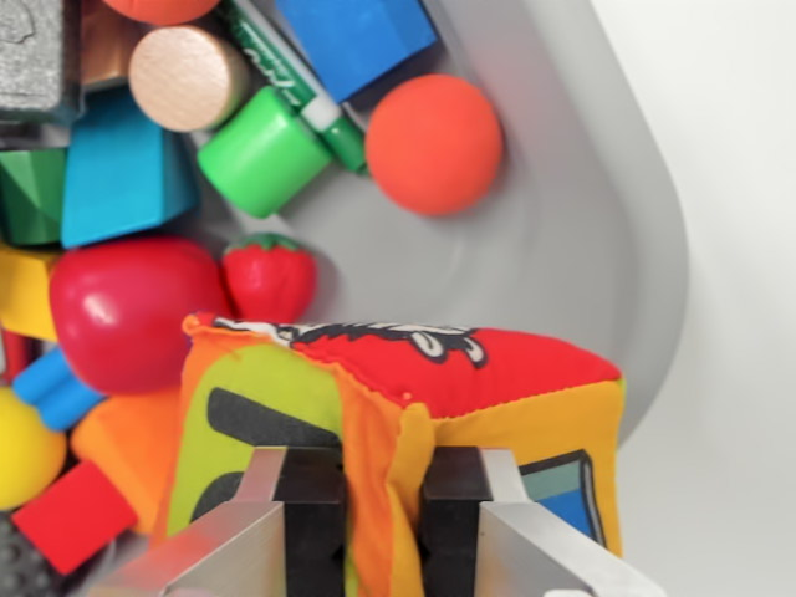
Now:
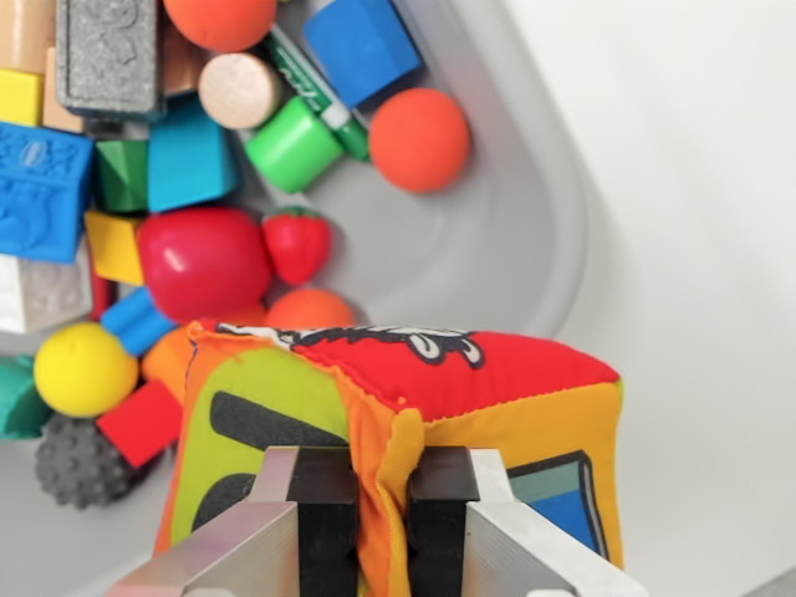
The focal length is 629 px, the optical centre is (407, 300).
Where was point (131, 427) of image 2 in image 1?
[57, 523]
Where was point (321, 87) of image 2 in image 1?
[301, 74]
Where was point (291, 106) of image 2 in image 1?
[260, 100]
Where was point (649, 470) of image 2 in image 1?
[718, 551]
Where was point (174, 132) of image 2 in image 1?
[102, 136]
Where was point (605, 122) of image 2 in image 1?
[675, 118]
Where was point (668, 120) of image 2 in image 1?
[757, 114]
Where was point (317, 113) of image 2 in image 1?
[296, 110]
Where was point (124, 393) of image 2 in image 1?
[48, 479]
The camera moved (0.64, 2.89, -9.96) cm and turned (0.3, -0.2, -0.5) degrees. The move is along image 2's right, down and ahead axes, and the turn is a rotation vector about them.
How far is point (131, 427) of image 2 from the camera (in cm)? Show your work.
Same point in image 1: (57, 523)
Lens distortion: small
With the camera's turn undone = (57, 523) rotated by (-0.3, 0.2, 0.5) degrees = (57, 523)
Disparity in y = 523 - 427 = 96 px
Pixels from centre = 523 - 300 = 223 px
Depth = (focal length × move down - pixels from centre × move ahead) / disparity = (629 × 2.89 - 223 × (-9.96)) / 96 = (1817.81 - (-2221.08)) / 96 = 4038.89 / 96 = 42.1 cm
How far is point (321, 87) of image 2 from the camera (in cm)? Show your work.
Same point in image 1: (301, 74)
Lens distortion: small
With the camera's turn undone = (301, 74) rotated by (-0.3, 0.2, 0.5) degrees = (305, 77)
Disparity in x = 305 - 321 = -16 px
Pixels from centre = 305 - 407 = -102 px
Depth = (focal length × move right - pixels from centre × move ahead) / disparity = (629 × 0.64 - (-102) × (-9.96)) / (-16) = (402.56 - 1015.92) / (-16) = -613.36 / (-16) = 38.3 cm
